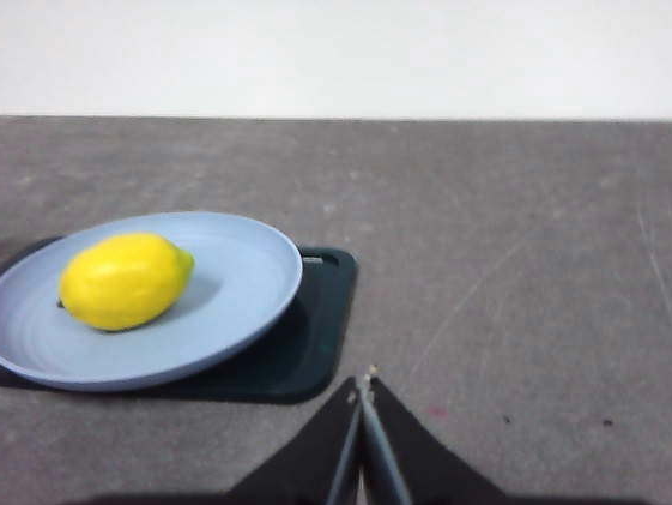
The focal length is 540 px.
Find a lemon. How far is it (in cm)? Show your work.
Pixel: (125, 281)
Endpoints: (106, 239), (147, 320)
Apparent size = √((147 − 106)² + (320 − 239)²) = 91 px
True size ≈ 5.6 cm
Depth = focal length × true size ÷ apparent size = 540 × 5.6 ÷ 91 = 33.2 cm
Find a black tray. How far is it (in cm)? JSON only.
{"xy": [286, 366], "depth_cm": 32.2}
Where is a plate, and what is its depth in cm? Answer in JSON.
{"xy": [247, 275], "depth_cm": 39.5}
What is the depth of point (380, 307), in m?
0.38
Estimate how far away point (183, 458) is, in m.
0.28
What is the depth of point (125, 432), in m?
0.29
